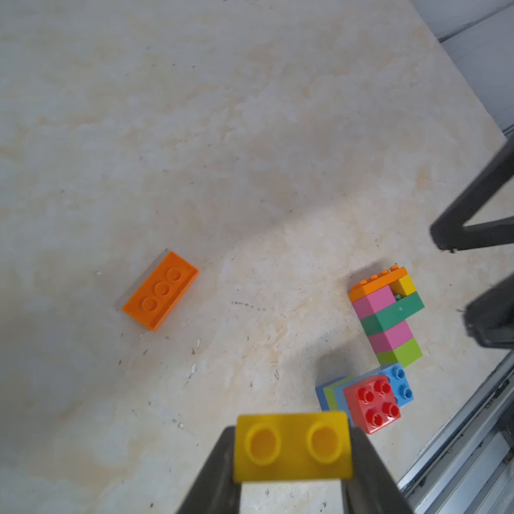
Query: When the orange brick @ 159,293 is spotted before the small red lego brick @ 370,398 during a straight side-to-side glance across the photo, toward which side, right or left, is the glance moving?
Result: right
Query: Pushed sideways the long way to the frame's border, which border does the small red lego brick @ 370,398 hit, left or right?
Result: left
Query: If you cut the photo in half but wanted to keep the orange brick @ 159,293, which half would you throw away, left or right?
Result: right
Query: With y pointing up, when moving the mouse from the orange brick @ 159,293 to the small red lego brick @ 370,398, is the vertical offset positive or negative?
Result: negative
